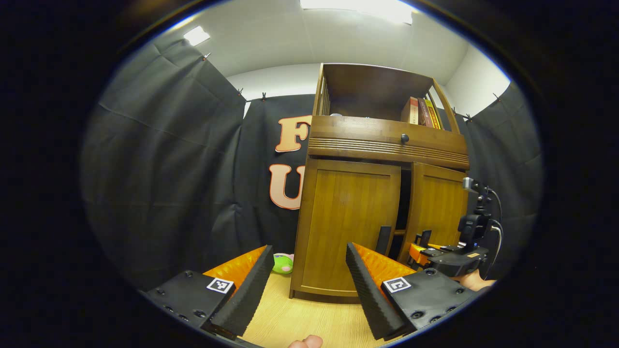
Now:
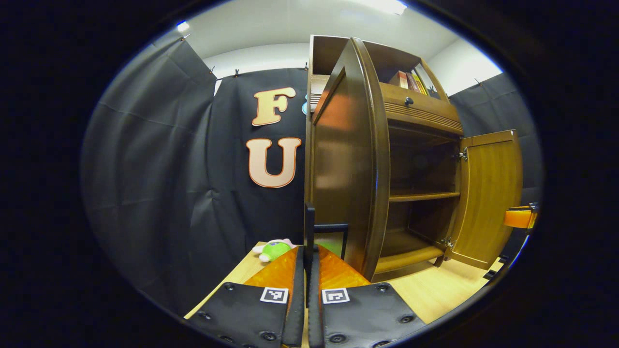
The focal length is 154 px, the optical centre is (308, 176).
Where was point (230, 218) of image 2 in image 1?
[248, 229]
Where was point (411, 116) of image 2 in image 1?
[405, 154]
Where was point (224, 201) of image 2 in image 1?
[245, 214]
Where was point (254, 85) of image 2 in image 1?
[279, 111]
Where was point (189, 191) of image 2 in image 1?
[215, 202]
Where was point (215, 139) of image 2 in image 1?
[243, 160]
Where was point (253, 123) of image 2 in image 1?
[276, 149]
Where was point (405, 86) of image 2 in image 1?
[415, 115]
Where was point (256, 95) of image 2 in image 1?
[280, 122]
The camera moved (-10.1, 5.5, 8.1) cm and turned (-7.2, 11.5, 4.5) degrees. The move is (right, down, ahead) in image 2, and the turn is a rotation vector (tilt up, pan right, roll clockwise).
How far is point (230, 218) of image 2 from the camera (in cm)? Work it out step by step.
Match in image 1: (248, 229)
Lens distortion: too large to triangulate
Depth ≈ 87.6 cm
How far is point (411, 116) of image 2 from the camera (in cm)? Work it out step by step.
Match in image 1: (405, 154)
Lens distortion: too large to triangulate
Depth ≈ 34.8 cm
